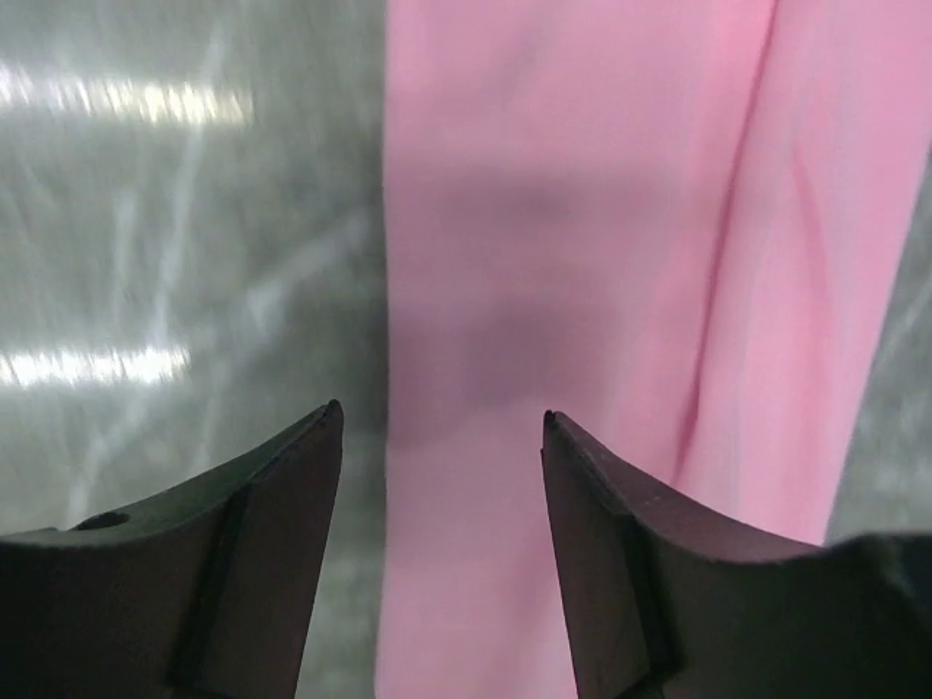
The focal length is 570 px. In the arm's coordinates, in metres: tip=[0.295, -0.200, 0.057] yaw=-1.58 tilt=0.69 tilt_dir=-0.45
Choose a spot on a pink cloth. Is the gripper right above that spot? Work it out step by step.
Pink cloth: pixel (648, 197)
Going straight down, the gripper lands at: (402, 372)
Error right in the image ≈ 0.086 m
Error up in the image ≈ 0.057 m
Image right, in the arm's axes = (cos(yaw), sin(yaw)) = (cos(-1.58), sin(-1.58)) = (-0.009, -1.000)
Image up, in the arm's axes = (-sin(yaw), cos(yaw)) = (1.000, -0.009)
Move = error right · image right + error up · image up = 0.086 · (-0.009, -1.000) + 0.057 · (1.000, -0.009) = (0.056, -0.087) m
New position = tip + move = (0.295, -0.200) + (0.056, -0.087) = (0.351, -0.287) m
Distance to move = √(0.056² + (-0.087)²) = 0.103 m
Lined up (within 0.02 m)? 0.103 ≥ 0.02, so no
